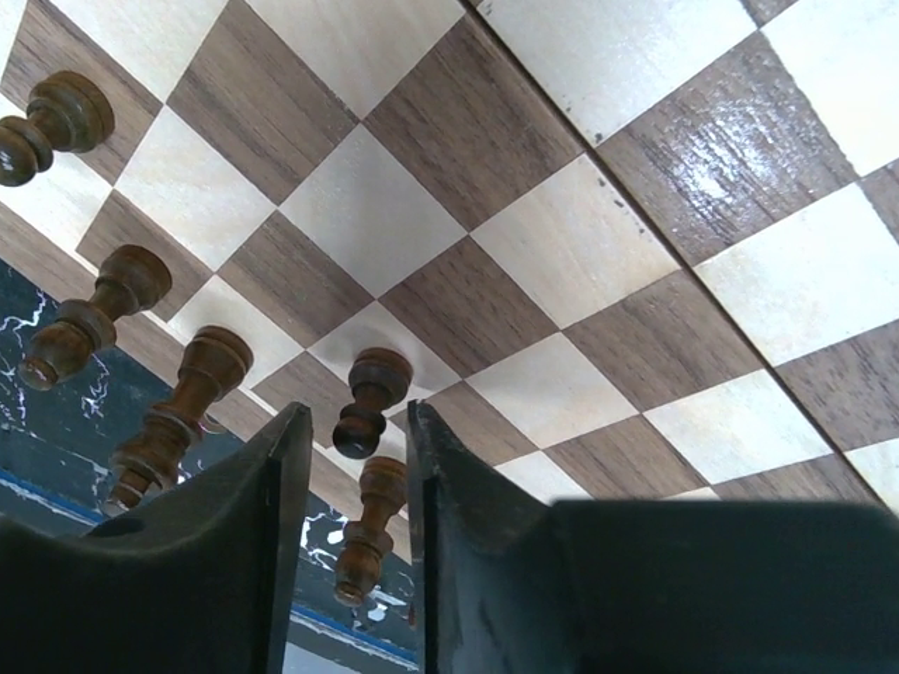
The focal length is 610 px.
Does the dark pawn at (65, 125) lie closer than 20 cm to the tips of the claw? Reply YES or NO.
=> YES.
